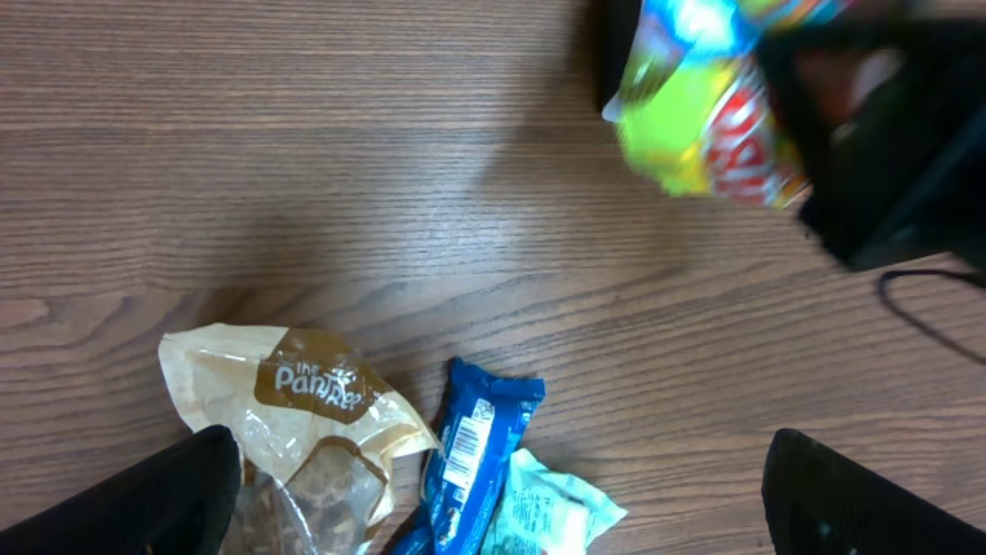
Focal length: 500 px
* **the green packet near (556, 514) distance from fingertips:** 216mm
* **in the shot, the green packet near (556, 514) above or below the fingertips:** below
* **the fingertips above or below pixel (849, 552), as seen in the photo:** above
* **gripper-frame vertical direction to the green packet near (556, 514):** down
